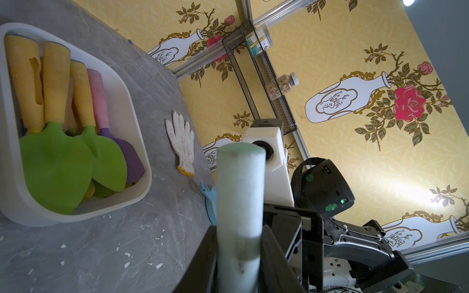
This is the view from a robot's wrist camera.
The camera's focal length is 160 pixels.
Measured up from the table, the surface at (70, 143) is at 4.3 centimeters.
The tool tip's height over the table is 24.7 centimeters.
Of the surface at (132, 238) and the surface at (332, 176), the surface at (132, 238) is lower.
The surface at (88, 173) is 5.0 centimeters above the table.
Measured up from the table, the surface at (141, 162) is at 6.0 centimeters.
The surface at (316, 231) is 29.2 centimeters above the table.
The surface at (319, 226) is 29.7 centimeters above the table.
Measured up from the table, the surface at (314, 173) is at 32.1 centimeters.
